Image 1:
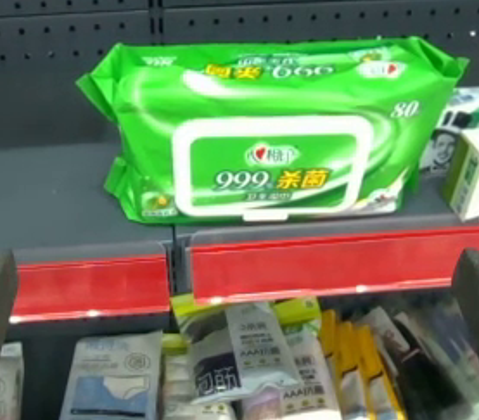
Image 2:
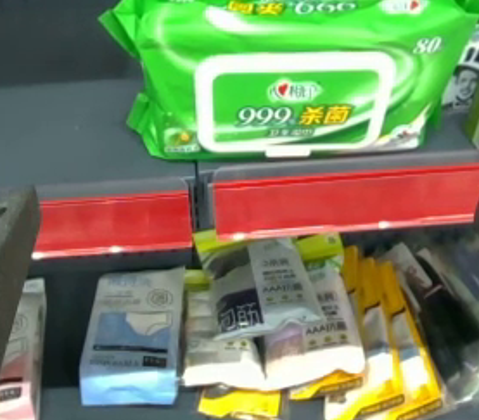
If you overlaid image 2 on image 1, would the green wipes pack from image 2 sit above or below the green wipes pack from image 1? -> above
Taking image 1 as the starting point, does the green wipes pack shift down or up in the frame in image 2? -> up
